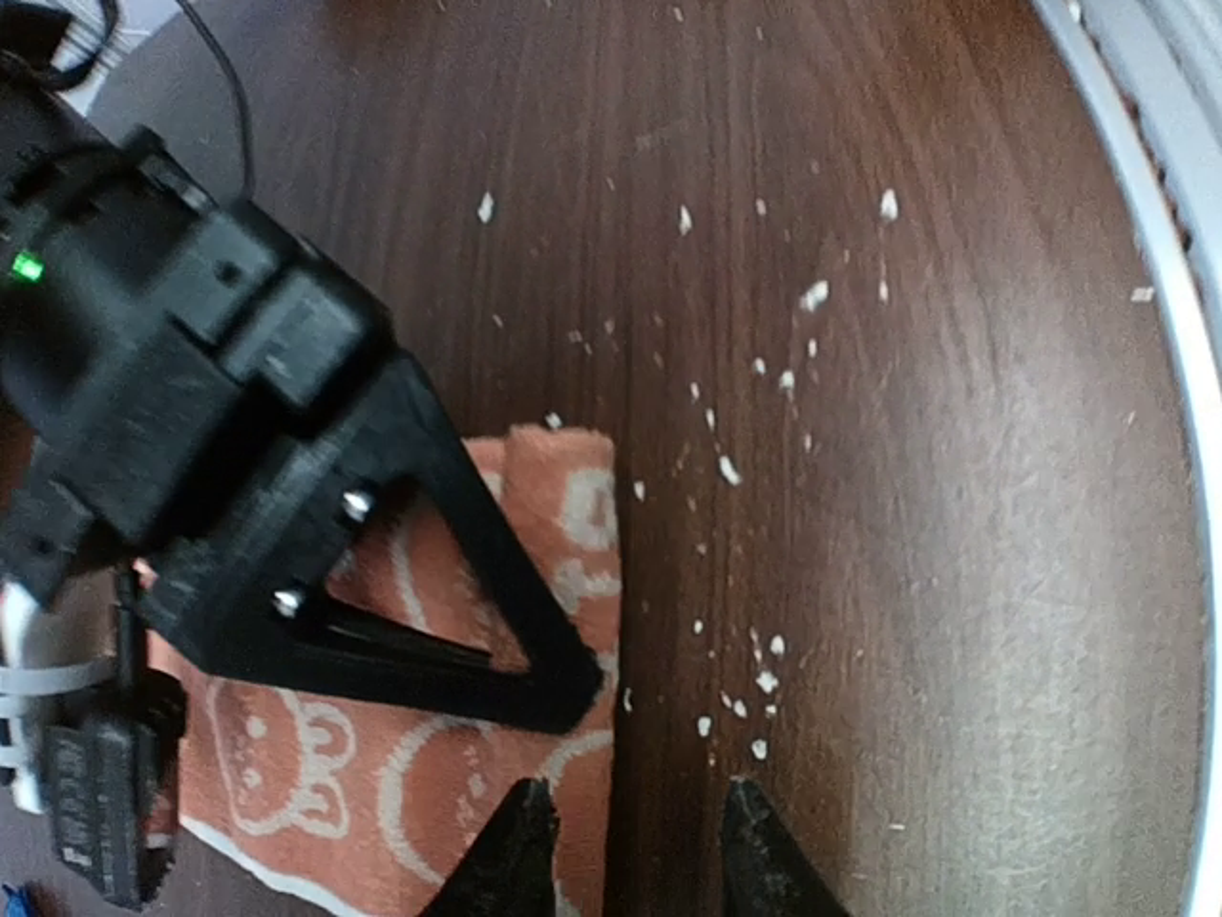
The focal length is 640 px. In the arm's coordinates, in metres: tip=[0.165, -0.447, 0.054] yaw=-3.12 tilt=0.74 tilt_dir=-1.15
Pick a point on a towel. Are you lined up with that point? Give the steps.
Towel: pixel (350, 803)
Going straight down, the gripper lands at: (698, 762)
Error right in the image ≈ -0.087 m
Error up in the image ≈ -0.018 m
Image right, in the arm's axes = (cos(yaw), sin(yaw)) = (cos(-3.12), sin(-3.12)) = (-1.000, -0.022)
Image up, in the arm's axes = (-sin(yaw), cos(yaw)) = (0.022, -1.000)
Move = error right × image right + error up × image up = -0.087 × (-1.000, -0.022) + (-0.018) × (0.022, -1.000) = (0.087, 0.020) m
Goal = tip + move = (0.165, -0.447) + (0.087, 0.020) = (0.252, -0.427) m
Distance to move = √(0.087² + 0.020²) = 0.089 m
Lined up (within 0.02 m)? 0.089 ≥ 0.02, so no
